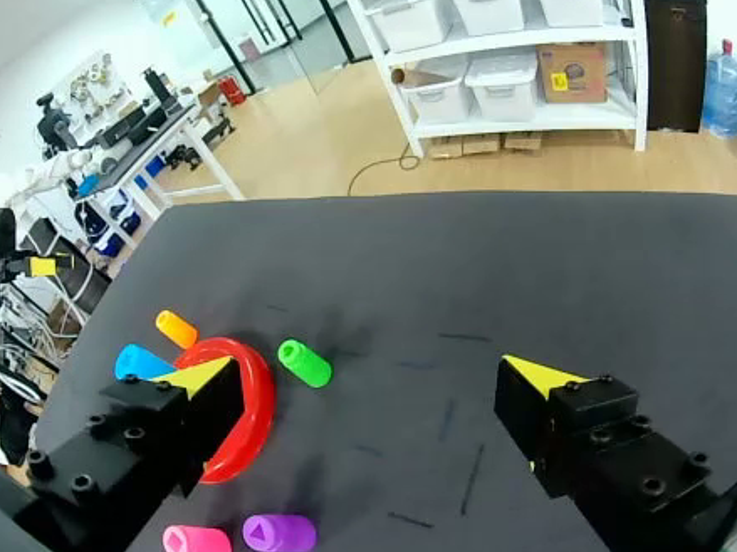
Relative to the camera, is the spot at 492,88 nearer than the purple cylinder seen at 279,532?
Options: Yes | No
No
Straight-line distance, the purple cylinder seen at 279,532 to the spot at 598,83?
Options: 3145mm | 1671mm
1671mm
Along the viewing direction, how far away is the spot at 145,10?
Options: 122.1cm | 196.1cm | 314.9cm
314.9cm
